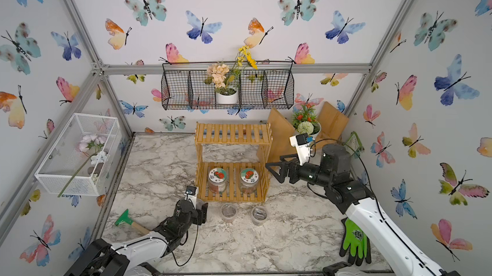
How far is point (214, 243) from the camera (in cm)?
85.5
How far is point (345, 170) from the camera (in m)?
0.560
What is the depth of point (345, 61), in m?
0.952
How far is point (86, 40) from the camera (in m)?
0.848
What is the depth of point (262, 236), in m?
0.873
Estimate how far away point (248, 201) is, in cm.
96.1
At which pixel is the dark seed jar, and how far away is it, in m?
(259, 214), 0.873 m
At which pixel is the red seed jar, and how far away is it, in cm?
(229, 212), 87.3 cm
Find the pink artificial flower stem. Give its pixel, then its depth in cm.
(96, 142), 75.4 cm
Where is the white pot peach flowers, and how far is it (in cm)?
(226, 89), 91.3 cm
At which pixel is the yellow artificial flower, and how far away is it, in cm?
(245, 55), 83.4 cm
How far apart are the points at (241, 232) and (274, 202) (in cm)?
20.5
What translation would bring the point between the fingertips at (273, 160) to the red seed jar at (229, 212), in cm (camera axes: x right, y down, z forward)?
-14.4, 21.1, 13.9
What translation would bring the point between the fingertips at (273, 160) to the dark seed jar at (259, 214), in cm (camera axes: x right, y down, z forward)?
-2.4, 21.7, 13.9
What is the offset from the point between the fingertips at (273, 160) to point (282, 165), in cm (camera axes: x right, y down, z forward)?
0.5, 1.1, -9.5
